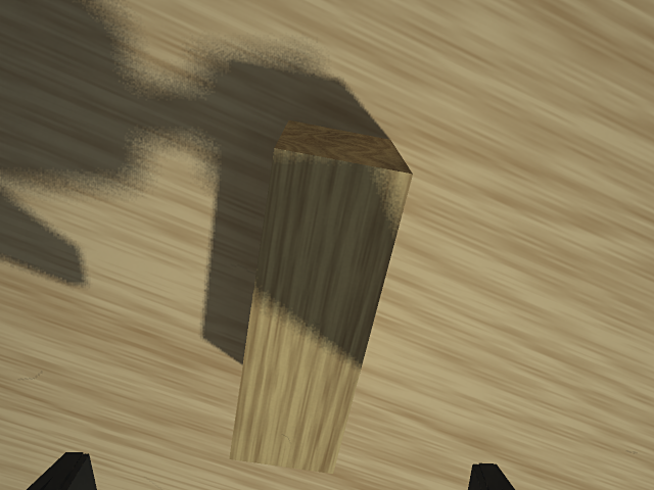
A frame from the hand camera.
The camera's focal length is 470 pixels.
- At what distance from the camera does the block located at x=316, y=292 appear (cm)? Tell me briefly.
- Depth: 12.0 cm.
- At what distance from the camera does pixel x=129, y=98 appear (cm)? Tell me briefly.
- Depth: 14.2 cm.
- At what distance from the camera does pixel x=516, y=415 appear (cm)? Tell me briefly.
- Depth: 18.9 cm.
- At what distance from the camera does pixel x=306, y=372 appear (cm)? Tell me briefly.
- Depth: 13.0 cm.
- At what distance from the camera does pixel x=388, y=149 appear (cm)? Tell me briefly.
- Depth: 13.0 cm.
